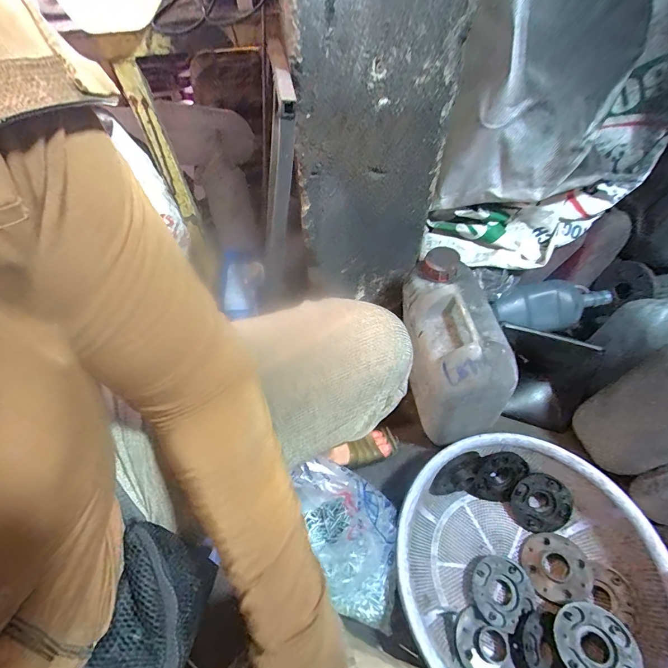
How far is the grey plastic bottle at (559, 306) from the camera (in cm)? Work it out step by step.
Opposite edges: (494, 303), (610, 303)
Actual size ≈ 26.0 cm
Size in the image = 610 − 494 = 116 px
Focal length ≈ 360 px
Distance from the camera = focal length × actual size / size in the image = 360 × 26.0 / 116 = 80.7 cm
